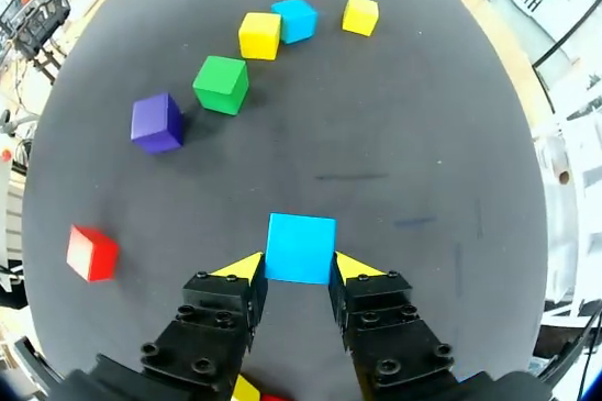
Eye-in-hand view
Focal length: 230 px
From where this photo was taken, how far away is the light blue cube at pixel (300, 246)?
10.0 centimeters
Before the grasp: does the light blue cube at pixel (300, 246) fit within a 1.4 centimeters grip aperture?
no
